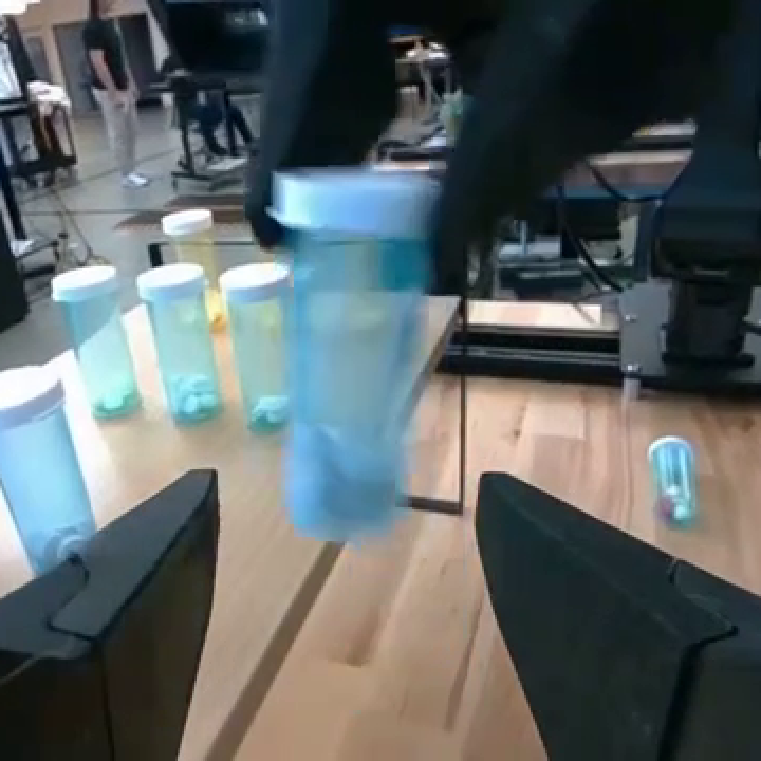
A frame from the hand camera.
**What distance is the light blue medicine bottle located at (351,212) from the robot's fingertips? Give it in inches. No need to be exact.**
The light blue medicine bottle located at (351,212) is located 2 inches from the end effector's fingertips.

